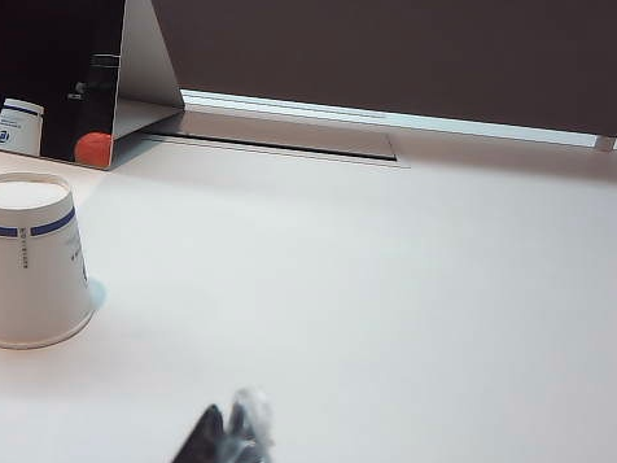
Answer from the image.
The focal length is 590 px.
does the cup at <30, 285> fall within 200 mm of gripper tips no
